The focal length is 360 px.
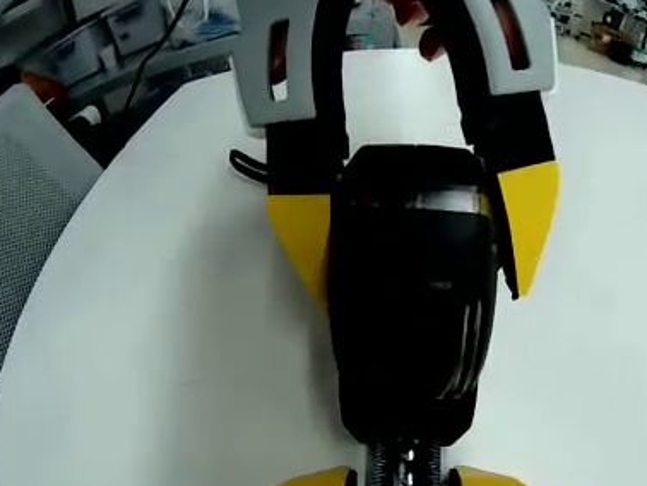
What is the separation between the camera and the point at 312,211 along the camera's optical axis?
0.371 feet

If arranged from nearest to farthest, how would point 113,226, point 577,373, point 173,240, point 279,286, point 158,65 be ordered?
point 577,373 < point 279,286 < point 173,240 < point 113,226 < point 158,65

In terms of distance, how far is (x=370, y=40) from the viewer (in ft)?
2.759

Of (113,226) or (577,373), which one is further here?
(113,226)

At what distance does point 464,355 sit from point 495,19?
0.321 feet

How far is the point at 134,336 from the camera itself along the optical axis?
0.591 feet

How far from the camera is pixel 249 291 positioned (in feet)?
0.612

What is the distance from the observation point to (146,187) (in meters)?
0.288

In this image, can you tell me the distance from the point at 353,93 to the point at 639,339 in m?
0.323

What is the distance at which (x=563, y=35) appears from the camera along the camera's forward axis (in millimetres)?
3335

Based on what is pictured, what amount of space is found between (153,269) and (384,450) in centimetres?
17.6

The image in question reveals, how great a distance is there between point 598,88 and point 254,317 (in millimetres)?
488

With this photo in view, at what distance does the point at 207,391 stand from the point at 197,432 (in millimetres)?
20

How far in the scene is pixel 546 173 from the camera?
0.094 m

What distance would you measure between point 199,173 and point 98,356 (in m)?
0.159

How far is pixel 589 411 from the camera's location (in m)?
0.109

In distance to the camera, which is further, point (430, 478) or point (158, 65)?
point (158, 65)

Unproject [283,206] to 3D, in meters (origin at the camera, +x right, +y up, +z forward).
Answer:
(-0.013, 0.012, 0.115)

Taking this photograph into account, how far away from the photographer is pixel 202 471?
125mm

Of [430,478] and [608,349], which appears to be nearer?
[430,478]

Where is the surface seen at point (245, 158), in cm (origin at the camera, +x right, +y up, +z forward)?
(-5.9, 6.3, 26.0)

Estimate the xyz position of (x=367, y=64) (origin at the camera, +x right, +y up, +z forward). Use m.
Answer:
(0.042, 0.223, 0.410)

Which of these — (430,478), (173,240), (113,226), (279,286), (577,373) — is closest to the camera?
(430,478)
